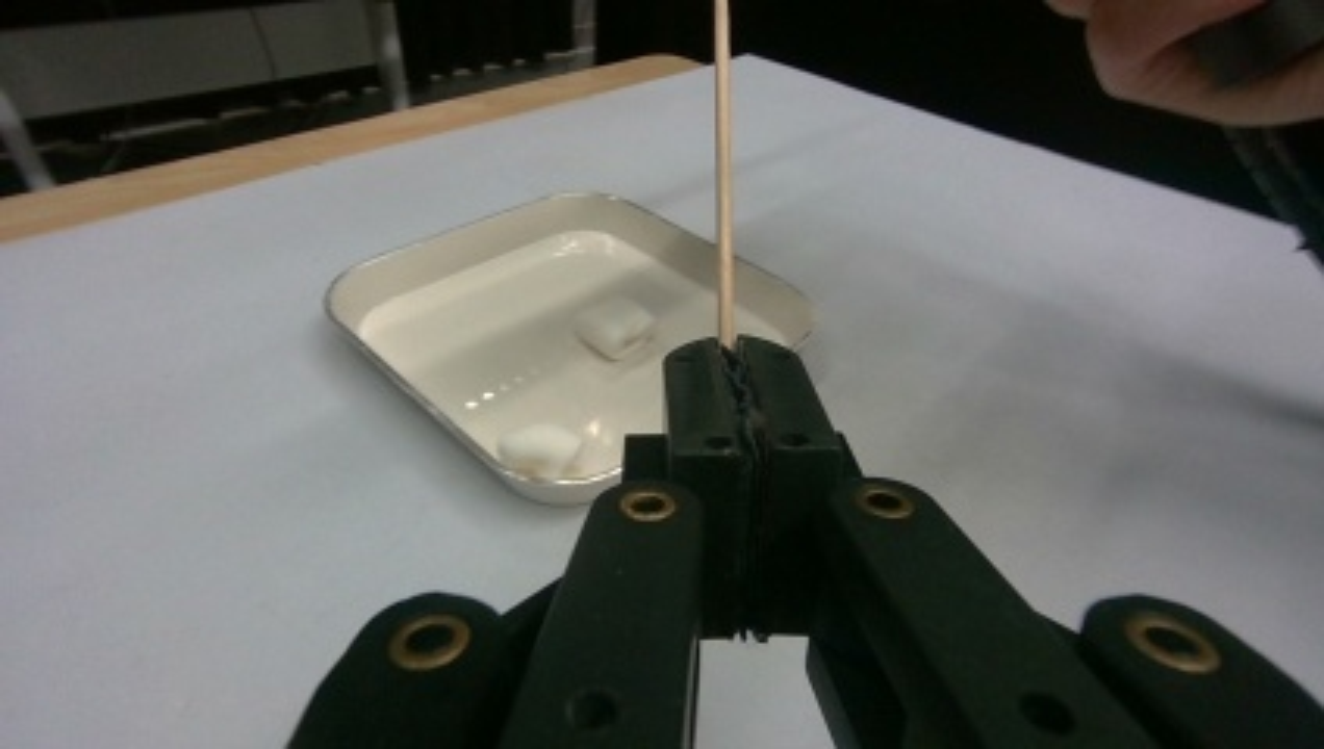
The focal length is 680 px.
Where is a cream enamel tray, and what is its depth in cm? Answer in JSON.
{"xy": [460, 310], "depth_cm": 28.0}
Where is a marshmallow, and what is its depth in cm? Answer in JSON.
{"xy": [613, 326], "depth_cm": 26.0}
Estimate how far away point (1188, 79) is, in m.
0.160
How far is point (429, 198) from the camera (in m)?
0.355
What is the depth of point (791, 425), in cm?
8.3
